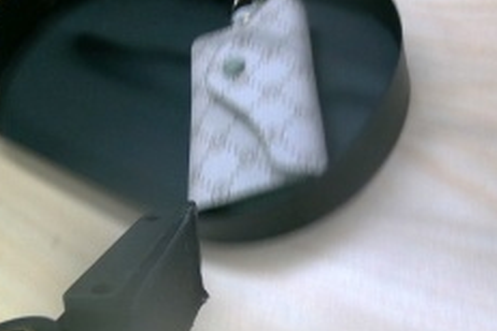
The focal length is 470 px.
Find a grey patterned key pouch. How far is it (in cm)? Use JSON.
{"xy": [259, 149], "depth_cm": 19.2}
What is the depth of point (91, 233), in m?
0.23
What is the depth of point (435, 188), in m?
0.19
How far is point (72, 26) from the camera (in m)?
0.32
